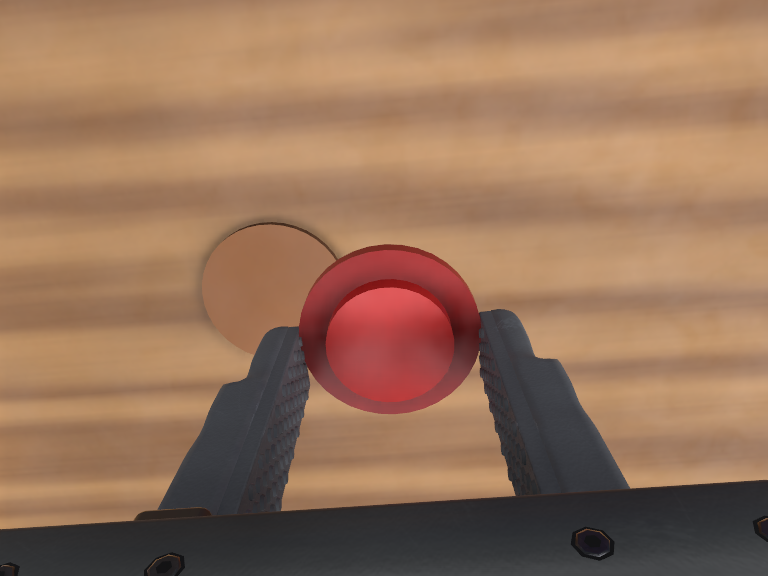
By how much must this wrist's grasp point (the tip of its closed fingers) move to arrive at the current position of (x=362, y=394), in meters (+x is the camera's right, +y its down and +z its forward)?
(-0.008, 0.012, -0.007)

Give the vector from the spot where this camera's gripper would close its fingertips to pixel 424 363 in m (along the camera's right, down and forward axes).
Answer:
(0.008, 0.002, -0.013)

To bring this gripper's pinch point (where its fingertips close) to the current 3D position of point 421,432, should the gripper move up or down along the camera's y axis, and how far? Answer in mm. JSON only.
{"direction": "down", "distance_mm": 72}

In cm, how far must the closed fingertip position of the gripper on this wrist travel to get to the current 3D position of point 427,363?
1.6

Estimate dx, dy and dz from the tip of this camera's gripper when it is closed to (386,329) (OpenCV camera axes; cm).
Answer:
(-0.2, -0.7, -1.7)

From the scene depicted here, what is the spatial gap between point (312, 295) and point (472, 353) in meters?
0.05

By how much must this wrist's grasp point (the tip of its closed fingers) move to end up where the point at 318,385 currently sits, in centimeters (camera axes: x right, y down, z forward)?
(-4.1, 4.1, 17.7)

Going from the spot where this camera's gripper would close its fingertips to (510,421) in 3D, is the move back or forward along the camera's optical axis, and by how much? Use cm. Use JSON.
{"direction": "back", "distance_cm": 4.8}

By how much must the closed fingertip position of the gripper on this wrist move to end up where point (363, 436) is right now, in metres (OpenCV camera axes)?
(-0.015, 0.074, 0.189)

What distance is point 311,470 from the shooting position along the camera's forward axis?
0.36 m

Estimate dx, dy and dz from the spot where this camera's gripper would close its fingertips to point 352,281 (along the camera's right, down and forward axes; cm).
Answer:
(-1.1, -1.9, -1.3)

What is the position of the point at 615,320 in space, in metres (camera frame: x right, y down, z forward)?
(0.131, 0.018, 0.322)

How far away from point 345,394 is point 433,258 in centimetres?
4.7

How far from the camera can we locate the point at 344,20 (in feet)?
0.88

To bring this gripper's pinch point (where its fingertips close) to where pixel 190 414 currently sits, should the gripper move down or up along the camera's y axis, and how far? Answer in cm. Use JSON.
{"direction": "down", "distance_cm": 6.0}

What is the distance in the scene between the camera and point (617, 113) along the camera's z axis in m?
0.28

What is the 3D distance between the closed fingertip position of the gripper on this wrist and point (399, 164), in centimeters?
15.2

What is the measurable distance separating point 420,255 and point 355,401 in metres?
0.05

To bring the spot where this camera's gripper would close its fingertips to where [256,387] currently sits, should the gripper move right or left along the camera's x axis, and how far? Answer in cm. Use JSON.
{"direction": "left", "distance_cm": 3.1}

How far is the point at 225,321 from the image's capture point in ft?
1.05
